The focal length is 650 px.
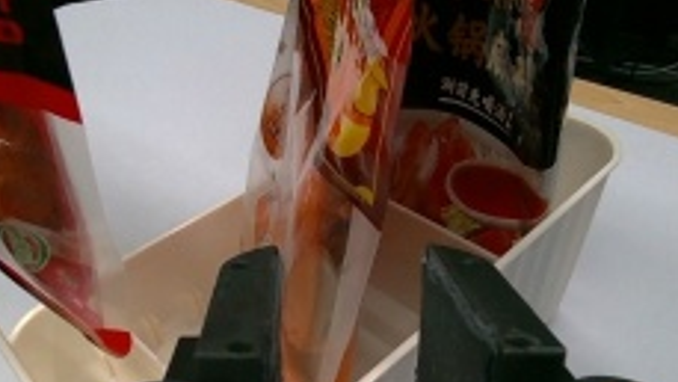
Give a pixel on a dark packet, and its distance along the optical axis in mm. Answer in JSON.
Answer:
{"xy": [498, 1], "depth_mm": 235}

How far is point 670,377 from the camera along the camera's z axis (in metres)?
0.281

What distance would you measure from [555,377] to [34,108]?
4.67 inches

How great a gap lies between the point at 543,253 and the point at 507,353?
0.178m

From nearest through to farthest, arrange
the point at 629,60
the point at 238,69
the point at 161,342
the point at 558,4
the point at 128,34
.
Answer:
1. the point at 558,4
2. the point at 161,342
3. the point at 238,69
4. the point at 128,34
5. the point at 629,60

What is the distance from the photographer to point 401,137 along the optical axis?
0.962 feet

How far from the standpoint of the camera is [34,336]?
24.7 centimetres

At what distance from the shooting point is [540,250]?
23.5 cm

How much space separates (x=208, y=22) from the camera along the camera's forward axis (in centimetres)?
63.6

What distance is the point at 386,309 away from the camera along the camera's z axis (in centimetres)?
30.8

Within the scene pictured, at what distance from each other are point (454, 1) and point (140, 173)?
25.5cm

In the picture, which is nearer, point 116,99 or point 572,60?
point 572,60

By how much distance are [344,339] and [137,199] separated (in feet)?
0.926

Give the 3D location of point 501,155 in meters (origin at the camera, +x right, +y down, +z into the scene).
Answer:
(0.061, -0.013, 0.248)

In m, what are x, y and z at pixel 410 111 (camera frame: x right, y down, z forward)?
(0.030, -0.034, 0.287)

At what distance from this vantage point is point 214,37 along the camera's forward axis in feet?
1.984

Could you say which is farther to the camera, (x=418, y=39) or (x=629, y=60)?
(x=629, y=60)

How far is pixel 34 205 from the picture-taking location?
153 millimetres
